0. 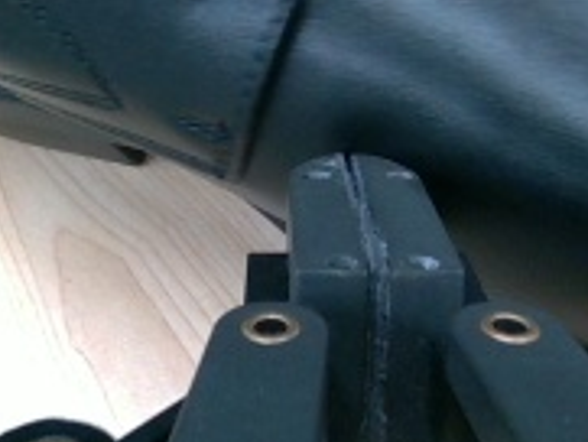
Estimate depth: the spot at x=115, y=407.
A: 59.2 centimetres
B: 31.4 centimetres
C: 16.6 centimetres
C
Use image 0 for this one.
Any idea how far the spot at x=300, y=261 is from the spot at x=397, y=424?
2.2 centimetres
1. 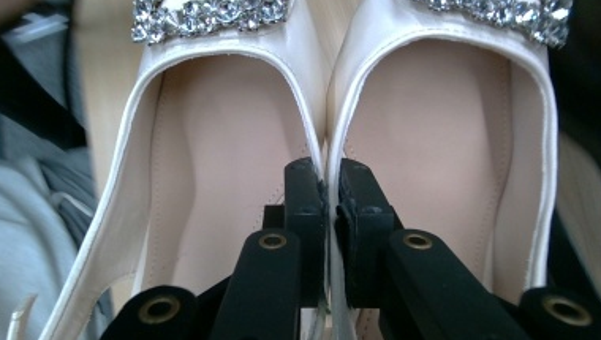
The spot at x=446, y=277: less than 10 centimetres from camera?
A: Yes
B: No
A
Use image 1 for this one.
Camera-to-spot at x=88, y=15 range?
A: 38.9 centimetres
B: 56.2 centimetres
A
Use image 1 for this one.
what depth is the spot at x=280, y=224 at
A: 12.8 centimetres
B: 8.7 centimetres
B
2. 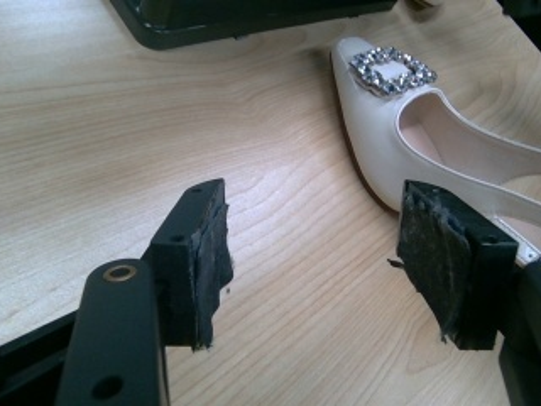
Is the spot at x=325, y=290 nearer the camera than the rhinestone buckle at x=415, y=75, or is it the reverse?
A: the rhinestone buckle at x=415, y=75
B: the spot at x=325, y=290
B
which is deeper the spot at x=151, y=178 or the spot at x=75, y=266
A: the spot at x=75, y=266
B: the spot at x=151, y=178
B
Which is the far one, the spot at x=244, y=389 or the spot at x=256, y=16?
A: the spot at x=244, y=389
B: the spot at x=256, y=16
B
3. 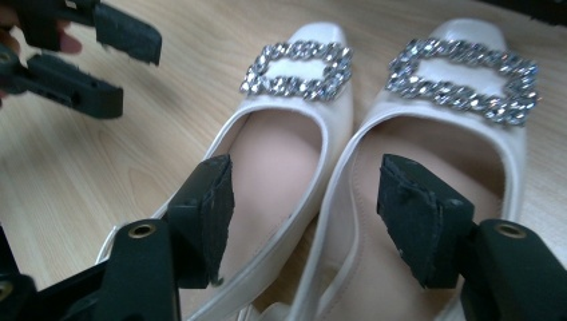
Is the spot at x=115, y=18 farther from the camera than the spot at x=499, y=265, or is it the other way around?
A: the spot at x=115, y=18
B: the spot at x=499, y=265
A
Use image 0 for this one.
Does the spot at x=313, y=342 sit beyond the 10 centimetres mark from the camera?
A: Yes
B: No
B
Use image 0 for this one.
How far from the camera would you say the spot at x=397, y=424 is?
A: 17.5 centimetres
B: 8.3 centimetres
B
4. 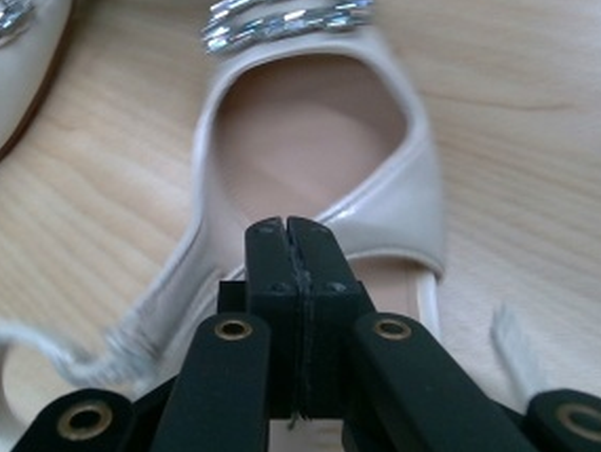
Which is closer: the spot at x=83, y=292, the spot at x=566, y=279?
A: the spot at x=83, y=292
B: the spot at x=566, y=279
B
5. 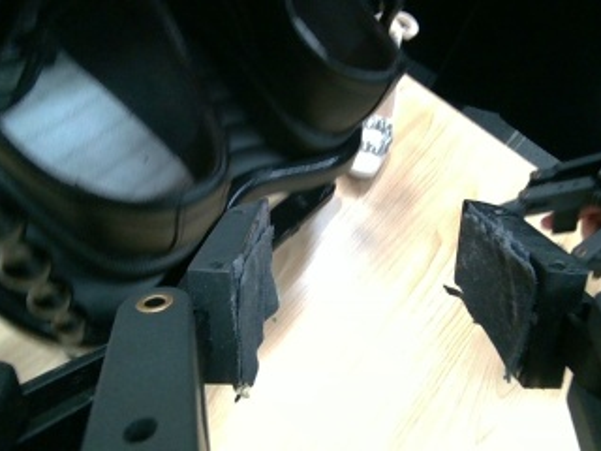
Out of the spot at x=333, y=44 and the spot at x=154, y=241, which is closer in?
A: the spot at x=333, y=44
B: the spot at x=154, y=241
B
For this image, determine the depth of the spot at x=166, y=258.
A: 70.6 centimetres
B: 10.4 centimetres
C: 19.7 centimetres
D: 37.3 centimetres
C
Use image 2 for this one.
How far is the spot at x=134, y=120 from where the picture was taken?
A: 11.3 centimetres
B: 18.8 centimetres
B
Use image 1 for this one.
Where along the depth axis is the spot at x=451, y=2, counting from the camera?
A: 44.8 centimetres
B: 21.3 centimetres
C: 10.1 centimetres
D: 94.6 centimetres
C
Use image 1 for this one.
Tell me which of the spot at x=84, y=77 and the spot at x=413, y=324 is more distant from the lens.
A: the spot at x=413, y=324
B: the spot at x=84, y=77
B
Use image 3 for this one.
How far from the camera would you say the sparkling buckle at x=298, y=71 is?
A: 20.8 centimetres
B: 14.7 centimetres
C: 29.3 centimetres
B
